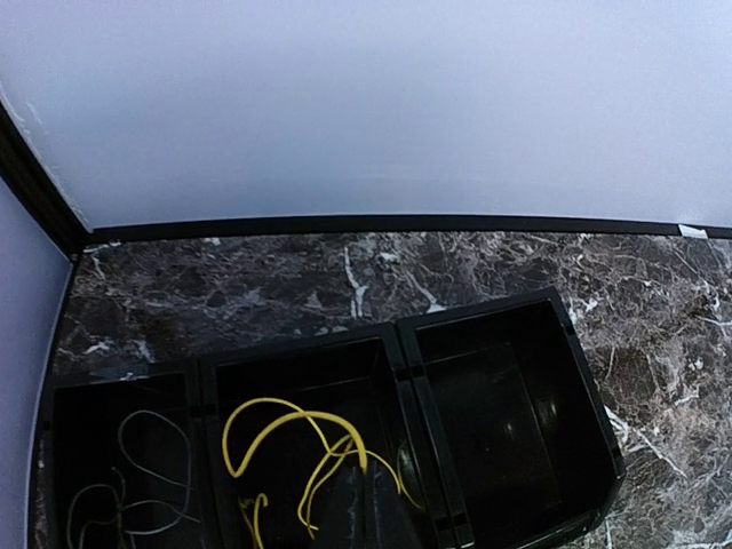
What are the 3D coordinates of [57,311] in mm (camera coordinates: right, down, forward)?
(-343, 41, 359)

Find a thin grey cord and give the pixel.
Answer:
(119, 511)

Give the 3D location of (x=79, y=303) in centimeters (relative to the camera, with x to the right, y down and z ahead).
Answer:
(-27.0, 2.7, 31.6)

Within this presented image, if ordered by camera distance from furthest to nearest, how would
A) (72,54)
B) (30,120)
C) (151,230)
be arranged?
(151,230), (30,120), (72,54)

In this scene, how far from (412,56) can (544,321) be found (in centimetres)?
21.3

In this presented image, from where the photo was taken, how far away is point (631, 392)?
291 millimetres

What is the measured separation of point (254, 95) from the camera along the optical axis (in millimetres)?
271

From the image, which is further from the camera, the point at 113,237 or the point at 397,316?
the point at 113,237

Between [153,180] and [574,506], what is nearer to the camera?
[574,506]

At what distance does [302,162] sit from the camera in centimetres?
33.7

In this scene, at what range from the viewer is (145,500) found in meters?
0.232

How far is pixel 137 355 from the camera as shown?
0.974 ft

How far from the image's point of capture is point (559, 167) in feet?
1.140

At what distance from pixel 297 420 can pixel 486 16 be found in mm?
321

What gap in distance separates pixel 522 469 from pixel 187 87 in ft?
1.275

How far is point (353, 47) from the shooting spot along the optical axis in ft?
0.798

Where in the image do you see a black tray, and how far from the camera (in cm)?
(504, 311), 24.5 cm

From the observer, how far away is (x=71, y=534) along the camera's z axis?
16.3 centimetres

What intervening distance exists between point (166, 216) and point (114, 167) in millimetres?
83
